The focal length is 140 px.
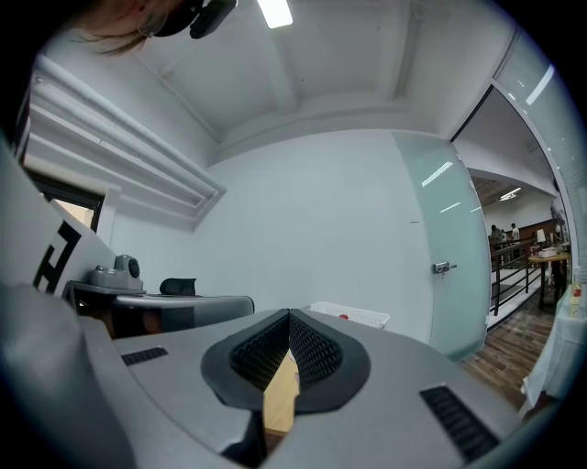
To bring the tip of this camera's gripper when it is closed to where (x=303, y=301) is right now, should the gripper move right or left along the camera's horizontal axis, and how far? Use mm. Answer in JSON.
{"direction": "right", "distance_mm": 98}

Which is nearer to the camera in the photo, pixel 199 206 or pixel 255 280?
pixel 255 280

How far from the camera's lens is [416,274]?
2.980 ft

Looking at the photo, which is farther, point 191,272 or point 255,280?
point 191,272

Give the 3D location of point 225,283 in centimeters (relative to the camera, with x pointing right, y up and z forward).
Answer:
(-66.8, -43.0, 127.9)

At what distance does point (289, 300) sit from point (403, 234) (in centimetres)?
110.7

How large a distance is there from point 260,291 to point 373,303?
0.968 m

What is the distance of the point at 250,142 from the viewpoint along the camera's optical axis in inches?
63.73

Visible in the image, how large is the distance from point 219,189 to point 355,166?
140.5 centimetres

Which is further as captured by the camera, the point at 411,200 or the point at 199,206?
the point at 199,206

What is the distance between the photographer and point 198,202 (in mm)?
1512

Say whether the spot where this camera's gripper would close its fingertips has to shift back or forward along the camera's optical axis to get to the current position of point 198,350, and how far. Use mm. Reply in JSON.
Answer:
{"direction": "back", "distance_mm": 58}

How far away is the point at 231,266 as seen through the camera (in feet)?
4.225

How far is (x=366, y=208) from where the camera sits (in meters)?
1.076

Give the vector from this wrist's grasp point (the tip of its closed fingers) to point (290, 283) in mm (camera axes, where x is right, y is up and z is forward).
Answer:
(-9, -310, 1034)

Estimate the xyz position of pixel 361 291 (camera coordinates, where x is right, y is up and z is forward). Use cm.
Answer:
(55.3, -40.9, 100.3)

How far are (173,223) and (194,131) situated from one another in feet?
4.154

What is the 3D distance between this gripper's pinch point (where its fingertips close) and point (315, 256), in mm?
1039

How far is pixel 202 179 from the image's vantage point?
44.97 inches

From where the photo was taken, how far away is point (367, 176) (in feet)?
3.624

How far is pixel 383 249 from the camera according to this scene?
39.56 inches

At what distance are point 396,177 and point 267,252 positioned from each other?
1380 millimetres

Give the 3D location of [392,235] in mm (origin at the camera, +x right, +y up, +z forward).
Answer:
(820, 38, 1000)

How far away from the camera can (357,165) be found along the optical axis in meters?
1.138

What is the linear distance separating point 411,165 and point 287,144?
1.254 metres
